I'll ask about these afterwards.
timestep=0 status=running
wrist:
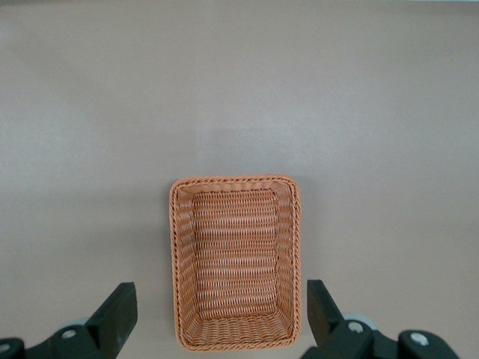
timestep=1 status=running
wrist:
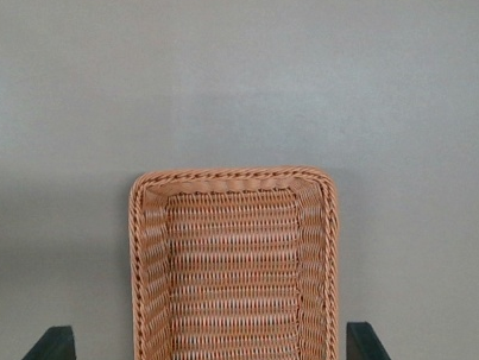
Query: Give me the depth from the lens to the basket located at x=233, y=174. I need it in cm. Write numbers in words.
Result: fifty-four centimetres
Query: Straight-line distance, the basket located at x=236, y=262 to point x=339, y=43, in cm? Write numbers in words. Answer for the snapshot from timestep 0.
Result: fifty centimetres
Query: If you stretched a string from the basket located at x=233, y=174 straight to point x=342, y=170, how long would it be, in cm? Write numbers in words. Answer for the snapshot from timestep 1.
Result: sixteen centimetres
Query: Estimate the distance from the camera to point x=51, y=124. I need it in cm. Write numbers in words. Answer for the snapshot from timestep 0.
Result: fifty-nine centimetres
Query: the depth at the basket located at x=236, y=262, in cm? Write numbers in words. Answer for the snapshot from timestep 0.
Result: sixty-one centimetres
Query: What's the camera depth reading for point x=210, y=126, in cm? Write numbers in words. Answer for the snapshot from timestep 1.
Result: fifty-nine centimetres
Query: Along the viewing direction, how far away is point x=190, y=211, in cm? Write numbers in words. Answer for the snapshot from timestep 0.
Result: fifty-nine centimetres
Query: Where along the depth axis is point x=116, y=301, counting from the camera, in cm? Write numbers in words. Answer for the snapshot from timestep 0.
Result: thirteen centimetres
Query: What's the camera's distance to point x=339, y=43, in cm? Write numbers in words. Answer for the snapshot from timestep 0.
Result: fifty-nine centimetres
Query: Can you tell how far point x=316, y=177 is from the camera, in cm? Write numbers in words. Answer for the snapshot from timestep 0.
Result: sixty centimetres
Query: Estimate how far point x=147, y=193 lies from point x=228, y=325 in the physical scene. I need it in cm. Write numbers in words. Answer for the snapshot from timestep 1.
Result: twenty-one centimetres
